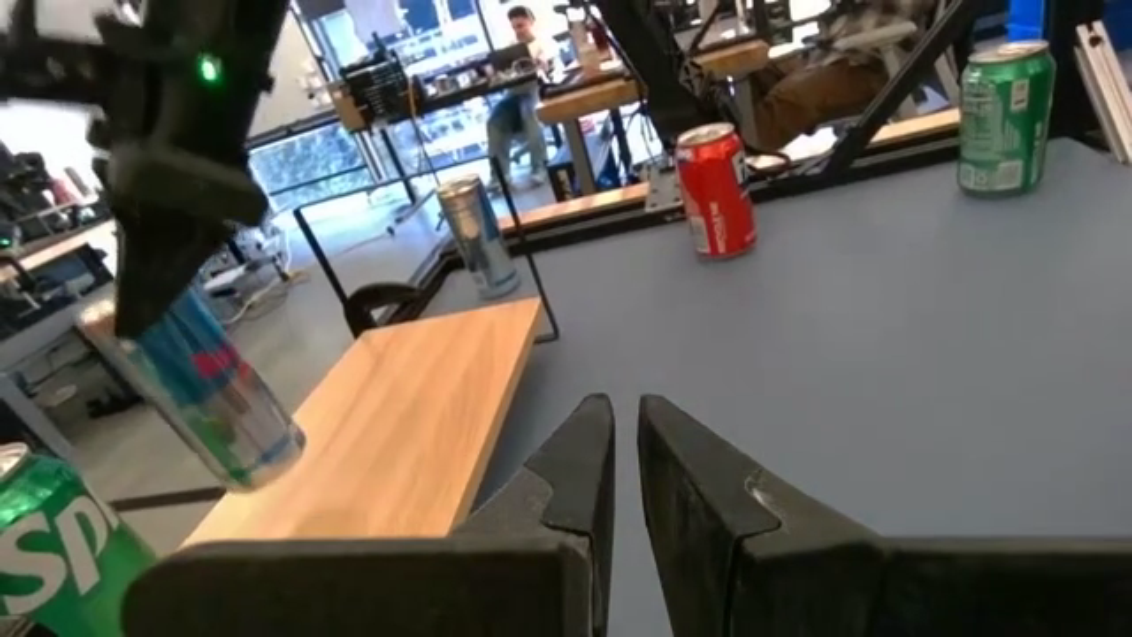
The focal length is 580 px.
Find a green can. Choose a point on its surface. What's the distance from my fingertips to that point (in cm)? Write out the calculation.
Where the fingertips would meet: at (623, 423), depth ≈ 11.0 cm
Green can: at (1009, 76), depth ≈ 47.8 cm
Ahead = object depth - fingertip depth = 47.8 - 11.0 = 36.8 cm
Right of the fingertips ≈ 36.1 cm
Down from the fingertips ≈ -22.7 cm
Straight-line distance = sqrt(ahead^2 + right^2 + down^2) = sqrt(36.8^2 + 36.1^2 + (-22.7)^2) = 56.3 cm
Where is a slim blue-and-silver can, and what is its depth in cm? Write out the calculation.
Position in the image: (462, 193)
Opposite edges: (457, 245), (500, 228)
Span in pixels = sqrt((500 - 457)^2 + (245 - 228)^2) = 46 px
Physical span ≈ 5.2 cm
Depth = focal length * physical span / span in pixels = 580 * 5.2 / 46 = 65.6 cm
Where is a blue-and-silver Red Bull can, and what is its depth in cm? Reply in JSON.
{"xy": [183, 365], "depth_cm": 31.1}
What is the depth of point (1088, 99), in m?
0.571
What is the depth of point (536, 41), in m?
3.139
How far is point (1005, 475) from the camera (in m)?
0.290
